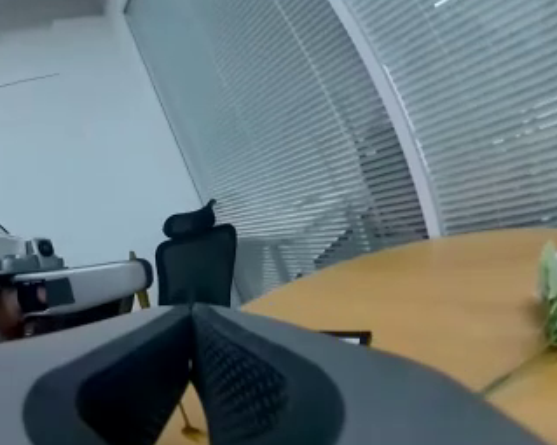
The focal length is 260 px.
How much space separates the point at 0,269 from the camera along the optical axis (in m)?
0.140

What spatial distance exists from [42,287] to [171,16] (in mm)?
1359

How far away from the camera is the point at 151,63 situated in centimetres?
122.3

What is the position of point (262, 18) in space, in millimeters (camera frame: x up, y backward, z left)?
(678, -743, 10)

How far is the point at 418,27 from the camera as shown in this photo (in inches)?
20.47

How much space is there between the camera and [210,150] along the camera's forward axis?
122.1 cm

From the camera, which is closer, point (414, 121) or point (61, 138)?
point (414, 121)

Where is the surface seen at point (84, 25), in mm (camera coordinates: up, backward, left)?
(1355, -1152, 1244)

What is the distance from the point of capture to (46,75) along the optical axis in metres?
0.997

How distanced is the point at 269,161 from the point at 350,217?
0.361 meters

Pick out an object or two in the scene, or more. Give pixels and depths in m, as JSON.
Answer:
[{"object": "thin stem", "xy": [184, 416], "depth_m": 0.385}]

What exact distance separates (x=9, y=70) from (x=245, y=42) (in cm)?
145.7

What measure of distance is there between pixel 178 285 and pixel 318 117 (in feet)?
3.131

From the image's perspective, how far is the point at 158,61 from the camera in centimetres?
117.5

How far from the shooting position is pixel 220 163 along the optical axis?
120.7 centimetres

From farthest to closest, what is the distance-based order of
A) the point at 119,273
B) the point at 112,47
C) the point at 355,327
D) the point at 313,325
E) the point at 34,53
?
1. the point at 112,47
2. the point at 34,53
3. the point at 313,325
4. the point at 355,327
5. the point at 119,273

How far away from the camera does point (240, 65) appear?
0.891 metres

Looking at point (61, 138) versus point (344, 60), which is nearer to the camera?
point (344, 60)
